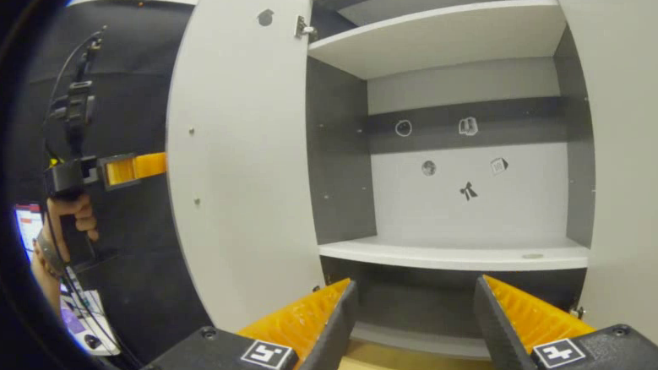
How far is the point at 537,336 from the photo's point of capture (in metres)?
0.06

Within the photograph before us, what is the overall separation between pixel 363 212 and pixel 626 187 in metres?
0.55

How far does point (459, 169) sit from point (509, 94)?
22.5 cm

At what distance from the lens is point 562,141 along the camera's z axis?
391 mm

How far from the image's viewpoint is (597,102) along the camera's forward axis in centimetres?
17.7

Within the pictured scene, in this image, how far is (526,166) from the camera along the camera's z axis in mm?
451

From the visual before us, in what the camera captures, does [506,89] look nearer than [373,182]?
Yes

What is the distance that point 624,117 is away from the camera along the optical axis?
0.414 feet

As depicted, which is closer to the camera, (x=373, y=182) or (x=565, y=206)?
(x=565, y=206)

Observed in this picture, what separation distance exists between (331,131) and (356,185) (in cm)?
15.8

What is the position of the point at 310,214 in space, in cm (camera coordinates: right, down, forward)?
(-3.6, 6.1, 50.7)

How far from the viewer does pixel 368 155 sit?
26.47 inches

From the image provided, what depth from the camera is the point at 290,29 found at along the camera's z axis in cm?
44.5

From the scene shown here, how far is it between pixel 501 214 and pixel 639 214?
40.9 centimetres

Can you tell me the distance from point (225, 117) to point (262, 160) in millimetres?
99

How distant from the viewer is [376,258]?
41.6 centimetres

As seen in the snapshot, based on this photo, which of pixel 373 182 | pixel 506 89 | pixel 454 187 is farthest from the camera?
pixel 373 182

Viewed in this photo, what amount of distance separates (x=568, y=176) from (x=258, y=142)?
0.59 meters

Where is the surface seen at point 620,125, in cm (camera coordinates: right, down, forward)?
(26.7, -6.6, 13.7)

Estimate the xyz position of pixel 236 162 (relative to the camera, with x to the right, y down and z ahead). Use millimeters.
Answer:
(-144, -36, 397)

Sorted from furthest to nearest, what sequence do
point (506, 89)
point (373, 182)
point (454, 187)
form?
point (373, 182)
point (454, 187)
point (506, 89)

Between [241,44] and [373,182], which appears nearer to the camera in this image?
[241,44]

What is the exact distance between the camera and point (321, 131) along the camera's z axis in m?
0.54
